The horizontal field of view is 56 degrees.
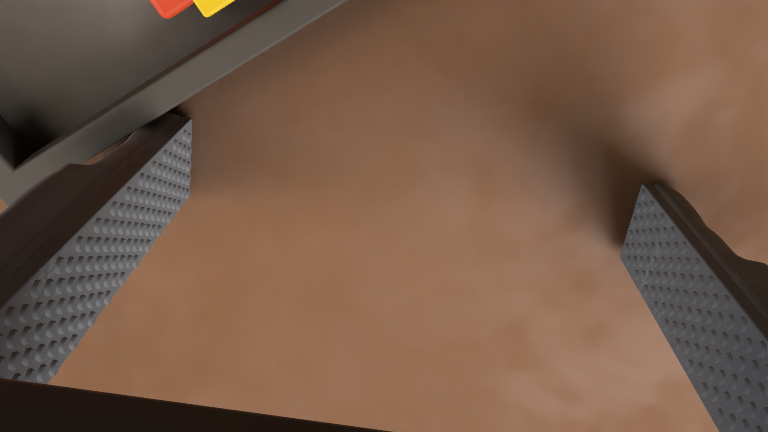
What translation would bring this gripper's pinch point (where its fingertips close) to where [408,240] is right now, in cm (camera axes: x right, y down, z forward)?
(-0.1, 1.5, 1.0)

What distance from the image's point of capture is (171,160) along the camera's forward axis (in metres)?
0.185

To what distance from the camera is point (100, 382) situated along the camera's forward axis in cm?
25.3

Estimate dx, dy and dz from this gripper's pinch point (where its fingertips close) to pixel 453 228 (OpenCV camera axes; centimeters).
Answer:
(1.3, 1.1, 0.7)

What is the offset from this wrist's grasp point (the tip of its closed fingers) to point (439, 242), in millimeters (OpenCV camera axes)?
(9, 16, 10)

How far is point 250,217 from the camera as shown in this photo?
0.217 meters

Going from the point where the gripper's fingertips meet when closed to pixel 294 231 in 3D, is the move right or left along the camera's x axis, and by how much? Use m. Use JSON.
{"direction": "left", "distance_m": 0.035}

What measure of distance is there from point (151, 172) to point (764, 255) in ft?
0.570

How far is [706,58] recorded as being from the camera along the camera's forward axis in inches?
7.36

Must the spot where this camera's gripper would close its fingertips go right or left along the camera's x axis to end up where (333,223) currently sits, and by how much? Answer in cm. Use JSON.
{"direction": "left", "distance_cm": 2.3}

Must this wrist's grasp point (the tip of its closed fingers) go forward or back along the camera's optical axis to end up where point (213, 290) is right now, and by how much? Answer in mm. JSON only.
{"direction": "forward", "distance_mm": 23}

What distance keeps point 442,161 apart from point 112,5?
0.096 m

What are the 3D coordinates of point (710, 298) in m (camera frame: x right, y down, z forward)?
(0.069, 0.017, 0.154)

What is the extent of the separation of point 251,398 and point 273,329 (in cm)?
3.2

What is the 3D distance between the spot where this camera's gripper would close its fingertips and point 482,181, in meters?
0.020

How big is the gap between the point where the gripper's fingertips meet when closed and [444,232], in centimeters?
1.8

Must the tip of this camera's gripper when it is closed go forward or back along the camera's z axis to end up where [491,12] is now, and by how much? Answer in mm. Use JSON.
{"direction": "back", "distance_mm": 24}

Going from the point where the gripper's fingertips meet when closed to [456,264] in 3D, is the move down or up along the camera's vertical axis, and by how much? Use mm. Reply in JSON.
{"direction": "down", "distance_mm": 22}

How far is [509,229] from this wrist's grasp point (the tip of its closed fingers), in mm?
32

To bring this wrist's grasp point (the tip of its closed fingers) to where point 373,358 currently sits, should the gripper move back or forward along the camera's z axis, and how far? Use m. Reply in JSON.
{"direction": "forward", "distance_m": 0.033}
